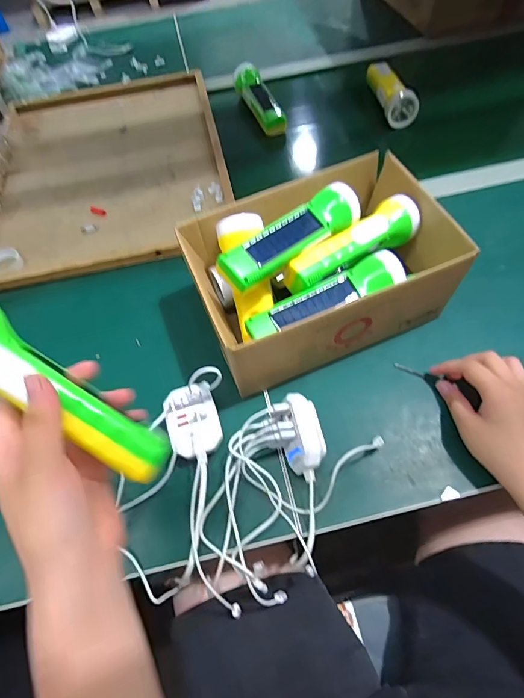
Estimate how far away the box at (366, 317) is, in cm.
43.1
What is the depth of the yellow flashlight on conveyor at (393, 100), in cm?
68.9
